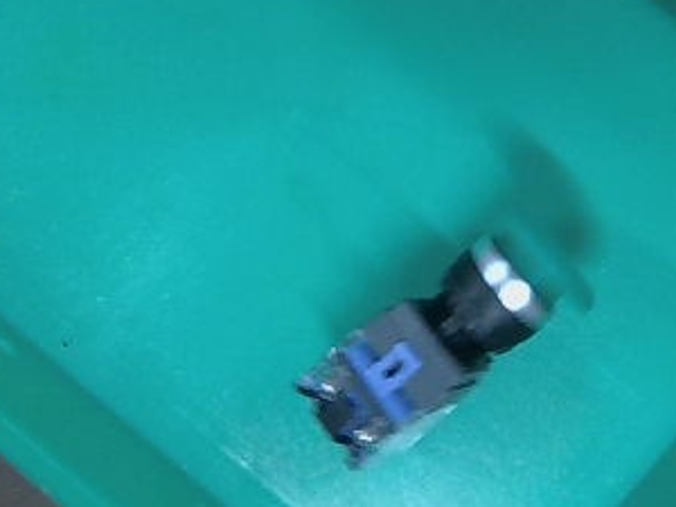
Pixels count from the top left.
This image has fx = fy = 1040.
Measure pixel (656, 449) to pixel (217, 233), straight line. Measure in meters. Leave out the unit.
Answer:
0.146
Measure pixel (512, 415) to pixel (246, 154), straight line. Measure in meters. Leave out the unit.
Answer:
0.112
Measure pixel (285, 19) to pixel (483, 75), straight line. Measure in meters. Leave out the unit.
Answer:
0.062
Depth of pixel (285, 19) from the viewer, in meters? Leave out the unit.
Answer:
0.313
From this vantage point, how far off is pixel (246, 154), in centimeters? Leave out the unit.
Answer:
31.8
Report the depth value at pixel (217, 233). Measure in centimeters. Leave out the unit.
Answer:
32.0
